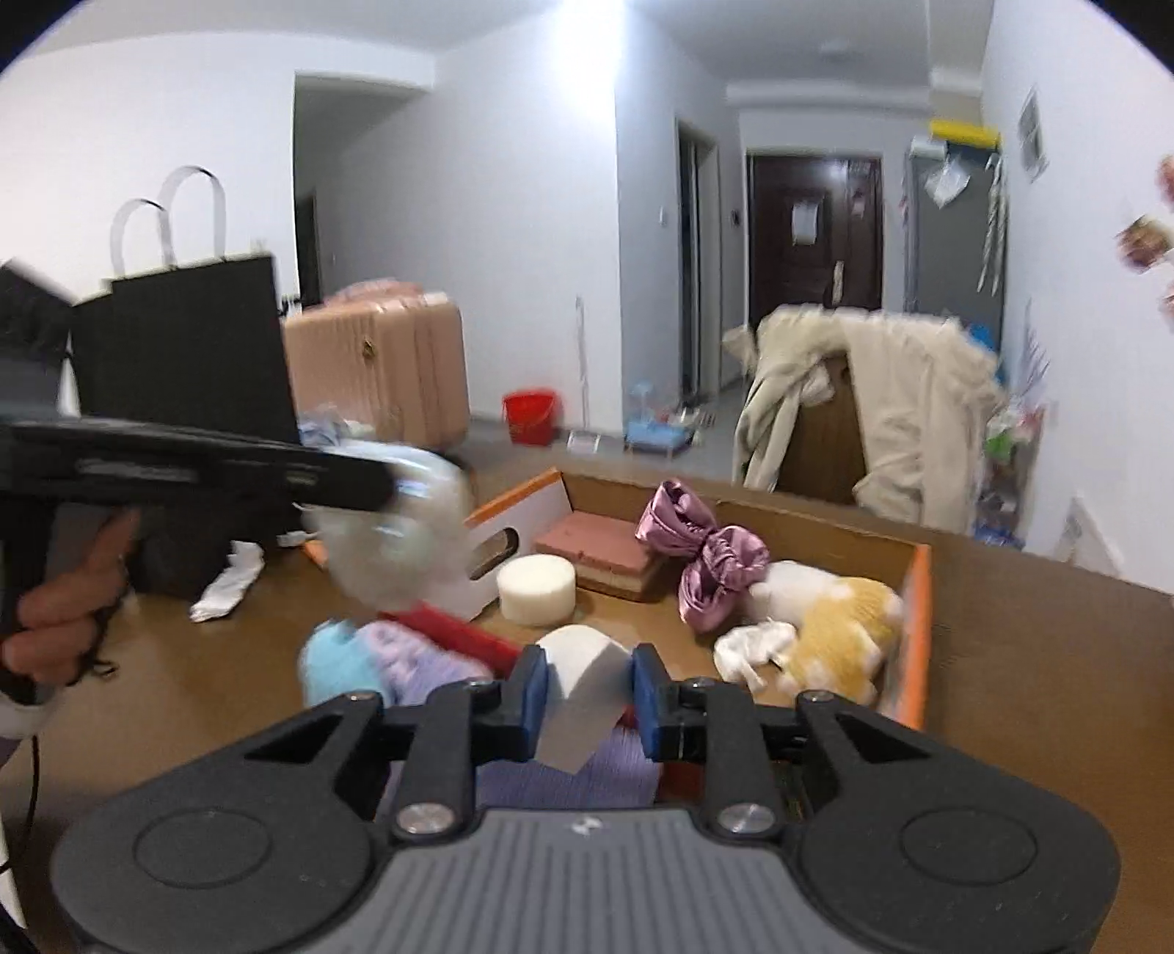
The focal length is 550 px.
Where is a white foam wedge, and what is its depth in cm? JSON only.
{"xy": [587, 674], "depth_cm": 13.4}
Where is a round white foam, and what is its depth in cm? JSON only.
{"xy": [535, 587], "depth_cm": 40.1}
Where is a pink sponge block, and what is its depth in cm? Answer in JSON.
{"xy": [594, 551], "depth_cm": 44.6}
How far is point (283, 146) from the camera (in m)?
2.033
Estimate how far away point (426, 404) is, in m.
0.691
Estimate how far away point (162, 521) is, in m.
0.409
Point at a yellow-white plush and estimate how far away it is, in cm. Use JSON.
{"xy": [837, 624], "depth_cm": 30.9}
